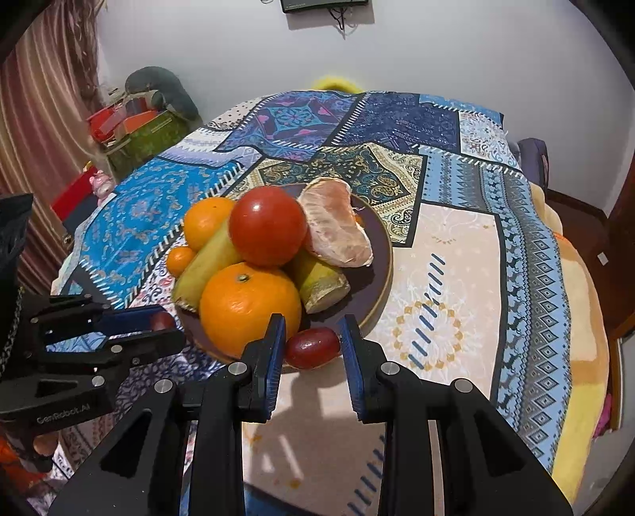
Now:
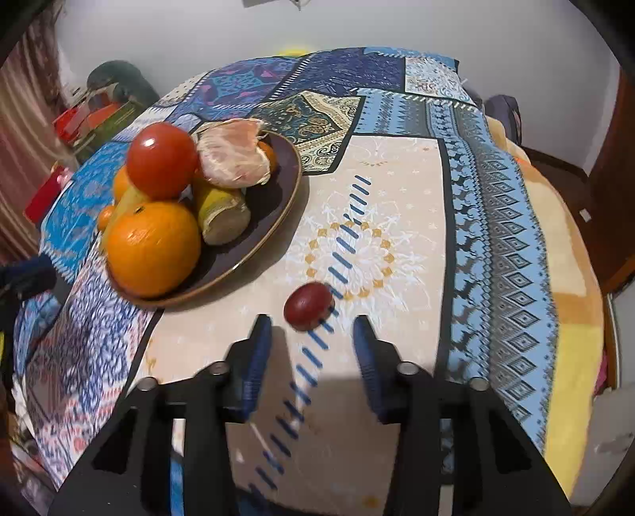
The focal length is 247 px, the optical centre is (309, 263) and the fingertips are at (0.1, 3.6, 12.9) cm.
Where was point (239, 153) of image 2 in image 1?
[345, 230]
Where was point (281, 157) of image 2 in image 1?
[369, 229]
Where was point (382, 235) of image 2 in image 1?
[455, 316]
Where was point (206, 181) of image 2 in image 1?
[313, 255]
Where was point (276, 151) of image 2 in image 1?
[365, 223]
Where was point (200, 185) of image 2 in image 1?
[302, 254]
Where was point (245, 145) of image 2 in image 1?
[345, 219]
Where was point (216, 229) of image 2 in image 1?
[320, 302]
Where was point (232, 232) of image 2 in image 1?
[329, 303]
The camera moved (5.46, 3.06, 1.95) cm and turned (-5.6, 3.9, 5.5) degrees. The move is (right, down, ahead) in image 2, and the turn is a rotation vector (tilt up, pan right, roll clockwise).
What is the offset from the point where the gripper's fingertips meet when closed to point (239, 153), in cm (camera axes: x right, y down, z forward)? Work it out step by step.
Match in image 1: (345, 230)
Lens distortion: too large to triangulate
Estimated depth ≈ 14.1 cm
Right of the camera ≈ -4.4 cm
Down from the camera ≈ -7.0 cm
From the fingertips = (right, down, depth) - fingertips = (-4.4, -7.0, 14.1) - (0.1, 3.6, 12.9) = (-4.5, -10.6, 1.2) cm
Between the fingers? no
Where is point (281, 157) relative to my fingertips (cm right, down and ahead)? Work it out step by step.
Match in image 1: (369, 229)
Lens distortion: small
Corrected for the turn = (369, 229) rotated by (5.6, -3.9, -5.5) degrees = (348, 200)
Parallax in x = 348 - 281 = 67 px
Pixels from centre = 348 - 309 = 39 px
Depth = (focal length × move right - pixels from centre × move ahead) / parallax = (247 × 5.46 - 39 × 1.95) / 67 = (1348.62 - 76.05) / 67 = 1272.57 / 67 = 19.0 cm
Right of the camera ≈ -2.4 cm
Down from the camera ≈ -8.8 cm
From the fingertips = (right, down, depth) - fingertips = (-2.4, -8.8, 19.0) - (0.1, 3.6, 12.9) = (-2.5, -12.4, 6.1) cm
Between the fingers? no
